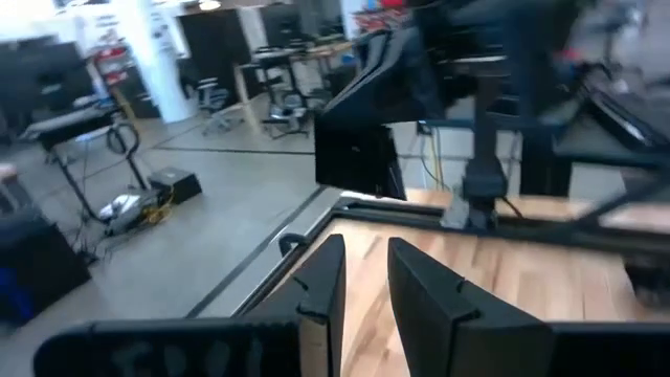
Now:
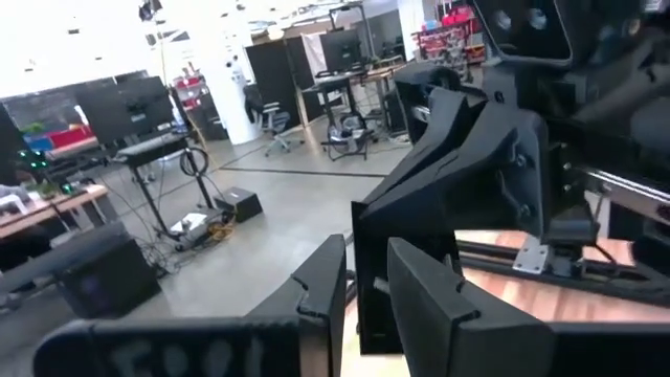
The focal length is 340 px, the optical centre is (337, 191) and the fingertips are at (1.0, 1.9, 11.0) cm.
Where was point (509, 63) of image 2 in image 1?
[429, 7]
